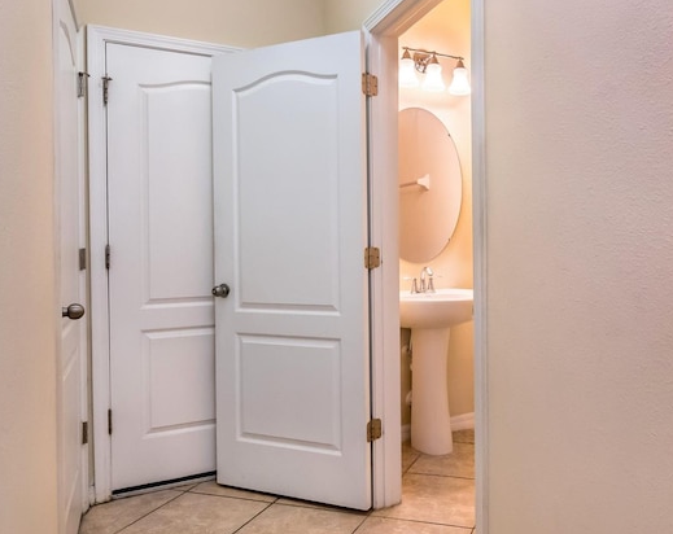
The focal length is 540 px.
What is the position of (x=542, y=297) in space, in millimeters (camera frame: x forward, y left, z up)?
(1288, -480, -71)

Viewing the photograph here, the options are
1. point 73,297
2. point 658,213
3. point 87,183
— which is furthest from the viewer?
point 87,183

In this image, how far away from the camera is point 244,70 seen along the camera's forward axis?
8.22ft

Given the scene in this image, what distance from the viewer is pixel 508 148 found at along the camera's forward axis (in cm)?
141

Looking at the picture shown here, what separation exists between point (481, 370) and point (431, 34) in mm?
2446

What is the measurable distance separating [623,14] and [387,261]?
1387 mm

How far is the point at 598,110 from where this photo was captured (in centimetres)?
113

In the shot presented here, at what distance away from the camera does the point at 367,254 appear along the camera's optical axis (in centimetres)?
229

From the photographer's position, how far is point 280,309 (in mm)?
2415

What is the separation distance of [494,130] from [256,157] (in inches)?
50.8

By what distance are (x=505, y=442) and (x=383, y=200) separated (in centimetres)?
118

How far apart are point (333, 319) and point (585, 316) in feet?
4.16

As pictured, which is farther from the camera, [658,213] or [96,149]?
[96,149]

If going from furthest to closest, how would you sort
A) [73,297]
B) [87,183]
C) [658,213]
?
[87,183] > [73,297] > [658,213]

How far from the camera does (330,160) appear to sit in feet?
7.61

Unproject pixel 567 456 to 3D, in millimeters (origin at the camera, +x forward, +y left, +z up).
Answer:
(1212, -506, -418)

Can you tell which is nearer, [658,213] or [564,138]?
[658,213]

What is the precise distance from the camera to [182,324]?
2.57m

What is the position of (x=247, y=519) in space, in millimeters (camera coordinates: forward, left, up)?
(2176, 363, -1021)

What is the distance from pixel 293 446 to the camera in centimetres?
239

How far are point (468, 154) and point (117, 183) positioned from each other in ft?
6.81

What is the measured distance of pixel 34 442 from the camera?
118cm

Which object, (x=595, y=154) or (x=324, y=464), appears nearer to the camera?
(x=595, y=154)
